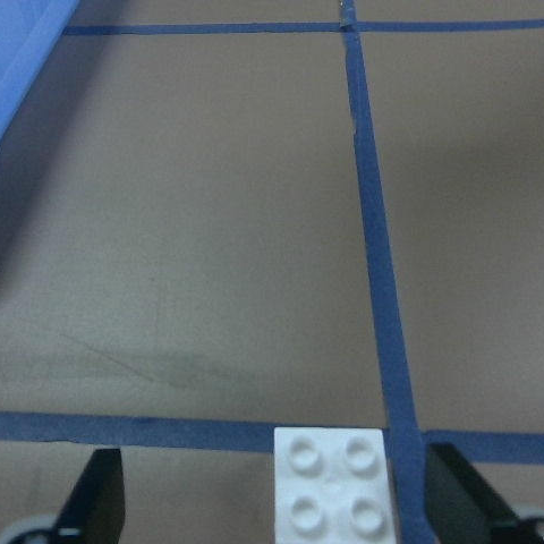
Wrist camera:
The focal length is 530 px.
Input: Right or left: which way to slide the gripper toward the small white studded plastic brick?
Output: right
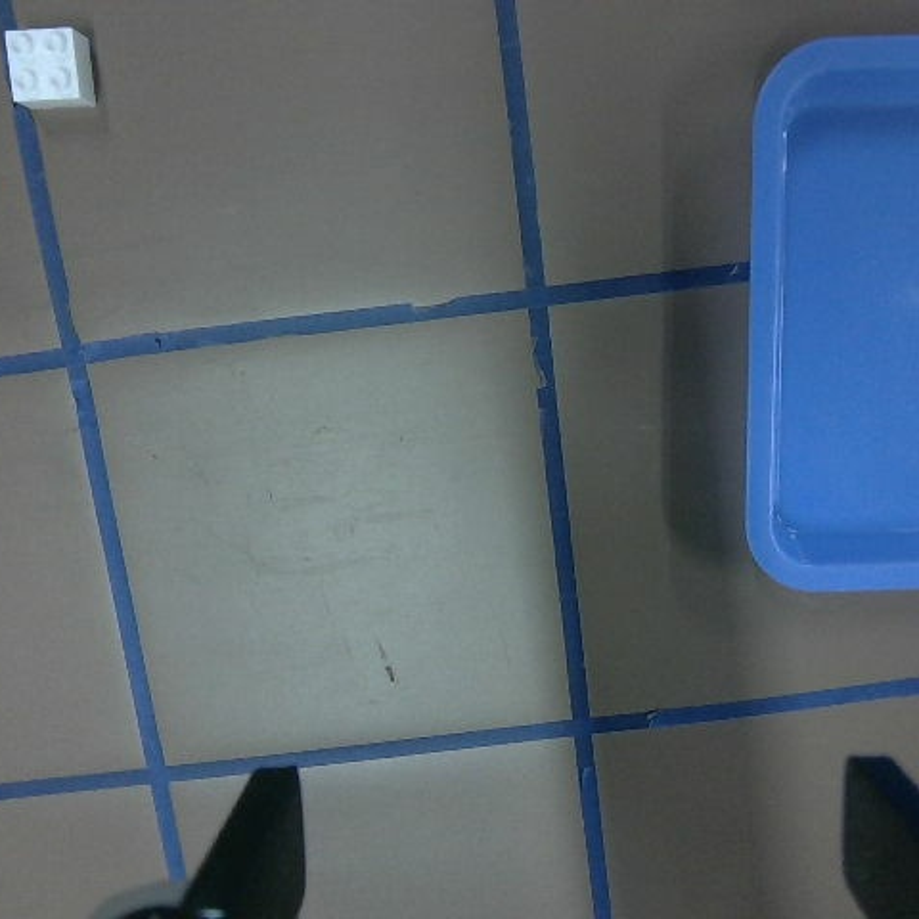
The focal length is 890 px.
Input: Right or left: which way to slide the gripper toward the small white studded plastic brick?
Output: left
